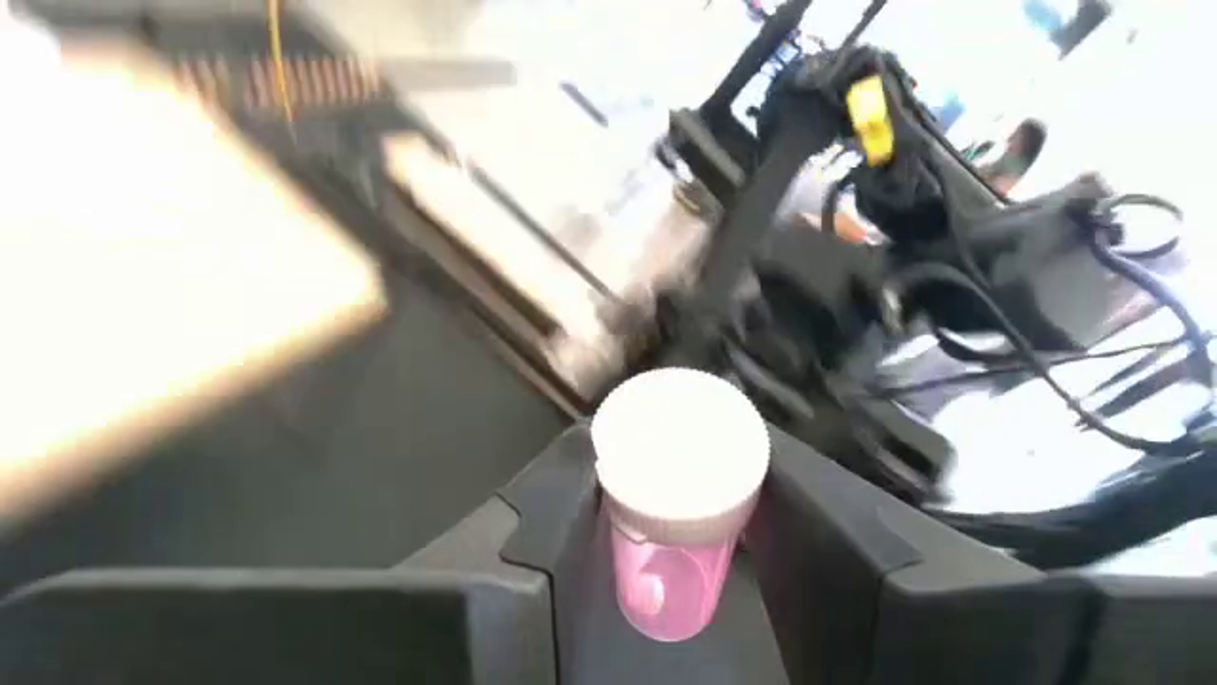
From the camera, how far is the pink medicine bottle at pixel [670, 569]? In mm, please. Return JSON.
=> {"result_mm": 94}
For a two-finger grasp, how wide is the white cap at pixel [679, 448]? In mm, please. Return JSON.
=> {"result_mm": 25}
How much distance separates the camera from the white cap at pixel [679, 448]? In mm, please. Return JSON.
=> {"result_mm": 92}
